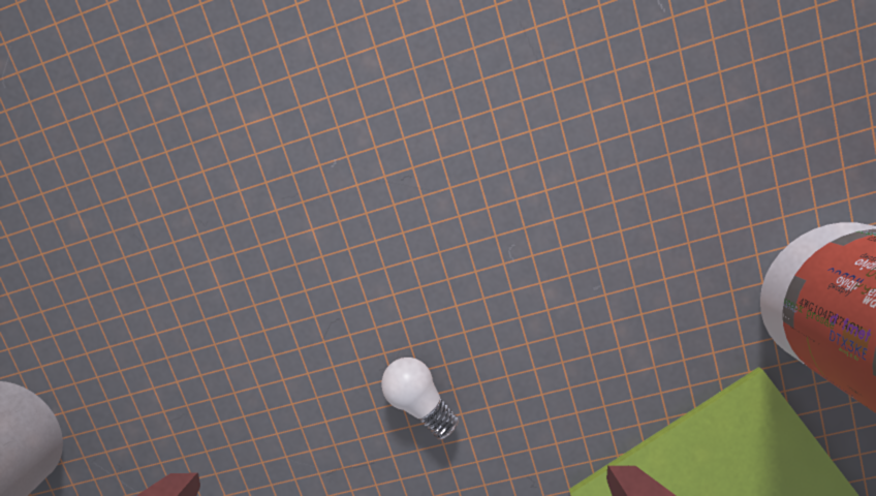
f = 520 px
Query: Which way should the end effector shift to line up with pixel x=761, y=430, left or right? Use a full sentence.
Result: With respect to the fingers, pixel x=761, y=430 is located on the right.
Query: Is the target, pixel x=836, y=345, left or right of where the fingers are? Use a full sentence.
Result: With respect to the fingers, pixel x=836, y=345 is located on the right.
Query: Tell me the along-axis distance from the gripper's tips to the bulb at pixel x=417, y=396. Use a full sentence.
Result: The approach depth from the fingertips to the bulb at pixel x=417, y=396 is about 6.2 cm.
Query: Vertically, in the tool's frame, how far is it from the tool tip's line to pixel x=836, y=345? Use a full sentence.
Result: On the wrist cam picture, pixel x=836, y=345 is away from where the fingers aim, vertically, by 2.1 cm up.
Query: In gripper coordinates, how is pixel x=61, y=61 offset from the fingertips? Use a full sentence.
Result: From the current fingertip position, pixel x=61, y=61 is reached by moving 13.5 cm to the left, 10.5 cm up and 10.1 cm forward.
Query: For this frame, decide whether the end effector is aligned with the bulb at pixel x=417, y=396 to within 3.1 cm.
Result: Yes
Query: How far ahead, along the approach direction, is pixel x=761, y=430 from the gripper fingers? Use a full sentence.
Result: The approach-axis offset between the TCP and pixel x=761, y=430 is 6.4 cm.
